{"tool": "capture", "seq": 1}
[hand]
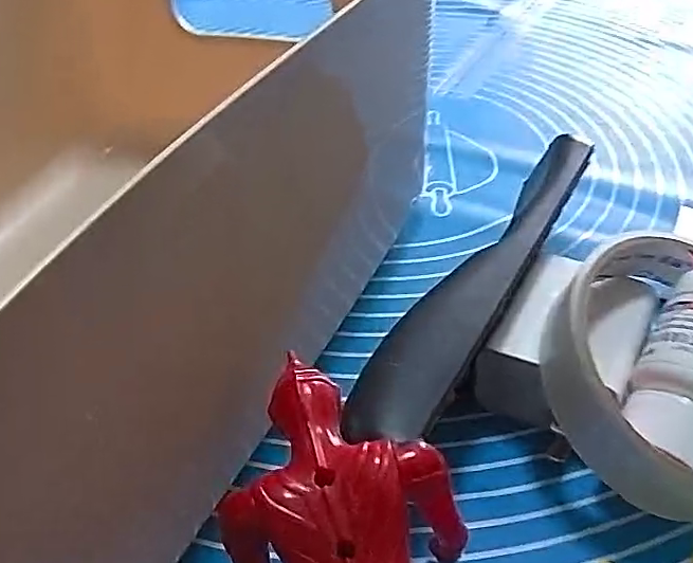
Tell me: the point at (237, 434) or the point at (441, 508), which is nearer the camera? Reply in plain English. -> The point at (441, 508).
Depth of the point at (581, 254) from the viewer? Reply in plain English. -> 0.309 m or so.
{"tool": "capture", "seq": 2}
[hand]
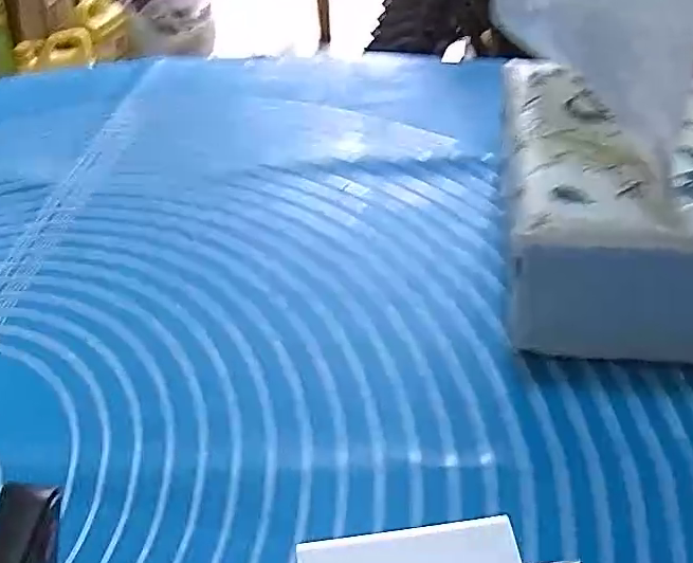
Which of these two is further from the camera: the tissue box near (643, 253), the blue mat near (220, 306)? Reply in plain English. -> I think the blue mat.
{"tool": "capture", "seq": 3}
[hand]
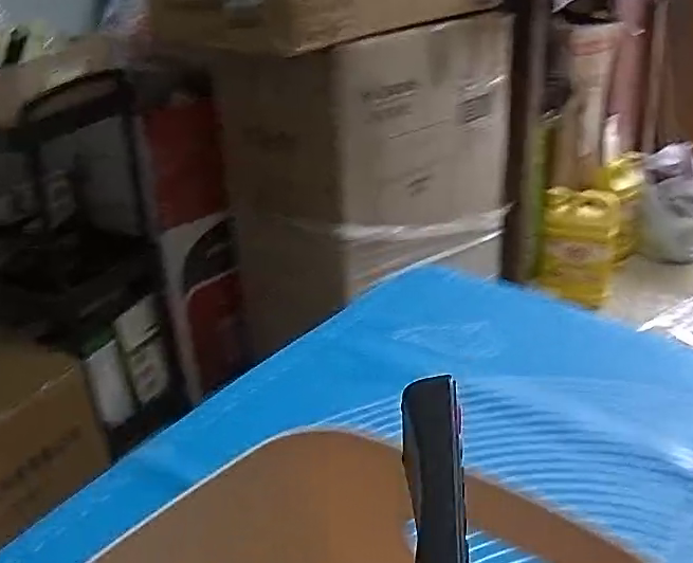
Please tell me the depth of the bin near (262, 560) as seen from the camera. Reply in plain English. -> Close to 0.368 m.
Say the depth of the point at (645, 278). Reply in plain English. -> The depth is 1.744 m.
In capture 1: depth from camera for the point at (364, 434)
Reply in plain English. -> 0.190 m from the camera.
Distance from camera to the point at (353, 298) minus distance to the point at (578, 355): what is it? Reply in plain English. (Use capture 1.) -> By about 0.074 m.
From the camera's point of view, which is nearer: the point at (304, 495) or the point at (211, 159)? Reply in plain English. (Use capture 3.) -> The point at (304, 495) is in front.
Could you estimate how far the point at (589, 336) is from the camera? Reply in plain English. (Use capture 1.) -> The depth is 0.229 m.
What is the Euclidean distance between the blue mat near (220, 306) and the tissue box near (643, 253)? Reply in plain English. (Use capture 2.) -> It comes to 0.147 m.
